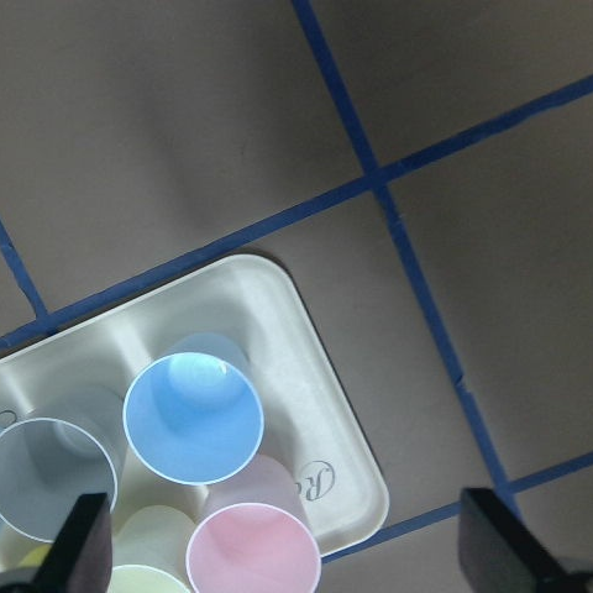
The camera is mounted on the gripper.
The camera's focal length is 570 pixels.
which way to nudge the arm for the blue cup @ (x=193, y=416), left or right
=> left
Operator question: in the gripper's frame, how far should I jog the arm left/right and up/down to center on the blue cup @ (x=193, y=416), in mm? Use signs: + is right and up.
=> (-43, -46)
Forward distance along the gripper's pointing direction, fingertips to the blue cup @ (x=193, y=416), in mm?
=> 218
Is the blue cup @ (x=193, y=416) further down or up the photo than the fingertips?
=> up
